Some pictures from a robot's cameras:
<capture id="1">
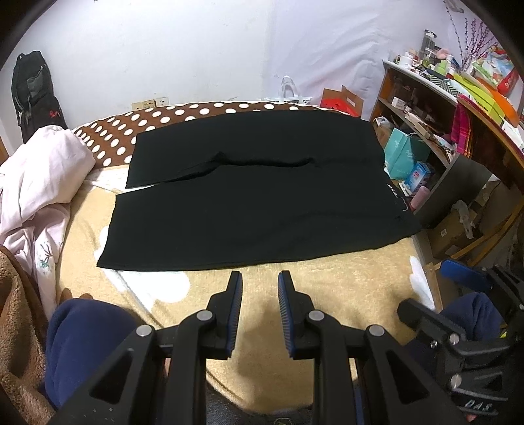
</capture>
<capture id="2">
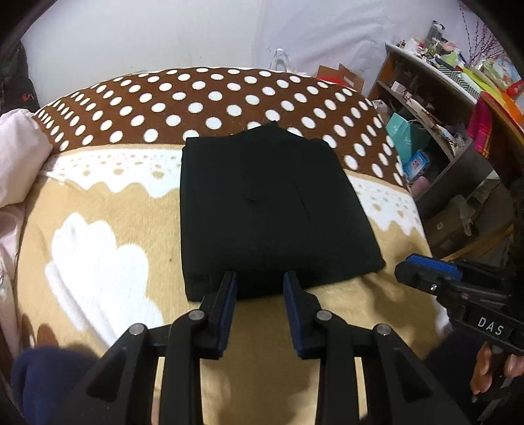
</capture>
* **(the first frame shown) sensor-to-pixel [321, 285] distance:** 10.3 inches
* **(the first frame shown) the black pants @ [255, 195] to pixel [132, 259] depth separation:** 2.8 inches
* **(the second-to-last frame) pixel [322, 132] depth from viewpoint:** 15.9 inches
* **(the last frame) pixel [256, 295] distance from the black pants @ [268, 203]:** 3.9 inches
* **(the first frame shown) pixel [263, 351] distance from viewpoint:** 8.2 inches
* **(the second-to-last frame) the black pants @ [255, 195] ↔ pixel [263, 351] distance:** 9.1 inches
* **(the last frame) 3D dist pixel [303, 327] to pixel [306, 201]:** 6.9 inches
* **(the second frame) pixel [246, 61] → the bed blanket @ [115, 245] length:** 39.6 inches
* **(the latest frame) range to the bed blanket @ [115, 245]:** 7.2 inches
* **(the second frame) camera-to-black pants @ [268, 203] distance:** 8.6 inches
